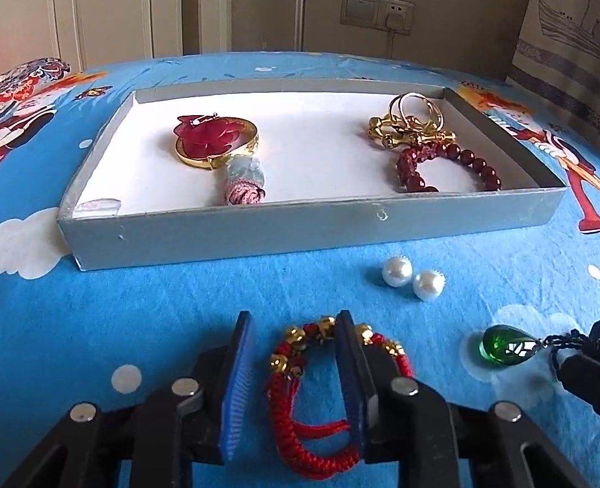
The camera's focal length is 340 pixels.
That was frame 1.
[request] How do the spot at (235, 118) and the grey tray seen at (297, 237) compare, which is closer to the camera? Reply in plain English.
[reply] Pretty sure it's the grey tray seen at (297, 237).
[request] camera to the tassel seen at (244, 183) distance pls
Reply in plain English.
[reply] That's 179 millimetres.
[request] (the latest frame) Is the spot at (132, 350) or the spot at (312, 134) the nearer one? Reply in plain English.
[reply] The nearer one is the spot at (132, 350).
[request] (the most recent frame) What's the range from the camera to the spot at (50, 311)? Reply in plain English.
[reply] Roughly 129 millimetres.
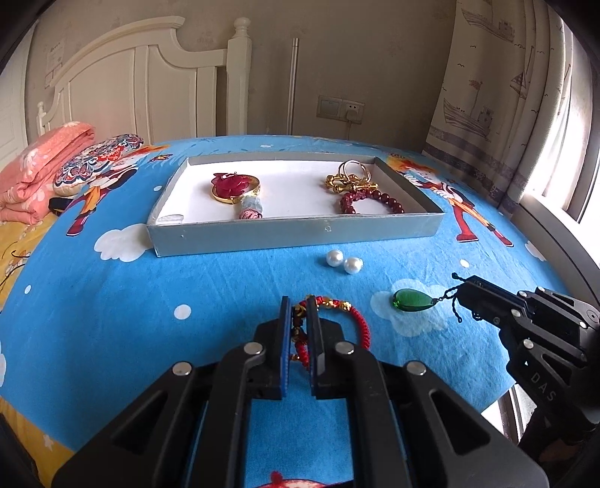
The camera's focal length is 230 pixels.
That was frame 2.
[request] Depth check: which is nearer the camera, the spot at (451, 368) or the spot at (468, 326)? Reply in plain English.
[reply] The spot at (451, 368) is nearer.
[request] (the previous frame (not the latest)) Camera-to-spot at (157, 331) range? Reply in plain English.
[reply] I'd say 130 millimetres.
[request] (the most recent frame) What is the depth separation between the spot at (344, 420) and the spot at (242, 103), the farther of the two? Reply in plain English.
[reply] That's about 609 millimetres.
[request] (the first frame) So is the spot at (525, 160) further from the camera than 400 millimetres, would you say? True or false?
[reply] False.
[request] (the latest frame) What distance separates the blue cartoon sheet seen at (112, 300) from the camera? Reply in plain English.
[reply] 134 millimetres from the camera.
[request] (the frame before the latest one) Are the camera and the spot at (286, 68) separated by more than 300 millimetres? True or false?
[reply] True.
